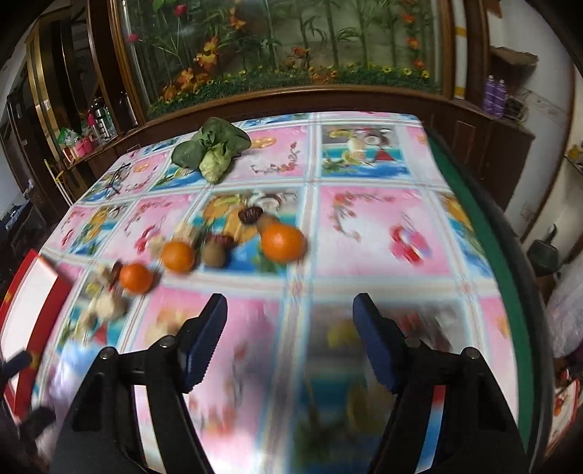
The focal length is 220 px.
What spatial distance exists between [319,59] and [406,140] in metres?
0.860

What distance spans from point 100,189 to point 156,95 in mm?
1013

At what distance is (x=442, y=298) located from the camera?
0.135 meters

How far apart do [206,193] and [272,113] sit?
85.0 centimetres

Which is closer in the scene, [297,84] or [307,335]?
[307,335]

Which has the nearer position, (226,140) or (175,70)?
(226,140)

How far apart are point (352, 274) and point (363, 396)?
0.090m

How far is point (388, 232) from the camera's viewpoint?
188mm

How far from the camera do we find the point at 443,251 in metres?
0.163

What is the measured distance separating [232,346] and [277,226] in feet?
0.308

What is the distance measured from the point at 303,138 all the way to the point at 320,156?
0.153 feet

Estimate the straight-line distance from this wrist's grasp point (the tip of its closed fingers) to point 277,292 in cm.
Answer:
3.4

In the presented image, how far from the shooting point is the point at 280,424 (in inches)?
3.84

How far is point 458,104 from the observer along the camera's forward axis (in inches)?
26.61

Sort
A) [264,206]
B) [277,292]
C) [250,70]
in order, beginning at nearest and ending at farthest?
[277,292]
[264,206]
[250,70]

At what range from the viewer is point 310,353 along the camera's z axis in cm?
12.7

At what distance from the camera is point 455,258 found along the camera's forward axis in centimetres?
15.6

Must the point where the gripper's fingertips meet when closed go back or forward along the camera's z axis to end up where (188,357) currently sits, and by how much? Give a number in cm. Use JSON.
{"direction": "back", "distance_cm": 6.7}

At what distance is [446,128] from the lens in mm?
797

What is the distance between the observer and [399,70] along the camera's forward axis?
2.393 ft

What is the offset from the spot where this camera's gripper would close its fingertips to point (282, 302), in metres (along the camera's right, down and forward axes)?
(-0.006, 0.007, 0.027)

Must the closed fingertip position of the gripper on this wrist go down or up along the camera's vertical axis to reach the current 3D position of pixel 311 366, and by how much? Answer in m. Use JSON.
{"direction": "down", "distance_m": 0.041}

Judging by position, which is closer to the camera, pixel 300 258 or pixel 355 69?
pixel 300 258

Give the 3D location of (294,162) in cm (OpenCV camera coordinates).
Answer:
(0.8, -10.7, 29.3)

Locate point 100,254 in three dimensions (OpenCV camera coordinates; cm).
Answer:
(-25.2, 1.9, 22.1)

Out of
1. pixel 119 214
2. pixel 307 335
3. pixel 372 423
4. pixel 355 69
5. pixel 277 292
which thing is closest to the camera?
pixel 372 423

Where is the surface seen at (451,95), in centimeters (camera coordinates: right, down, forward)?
(77.3, -69.1, 68.5)
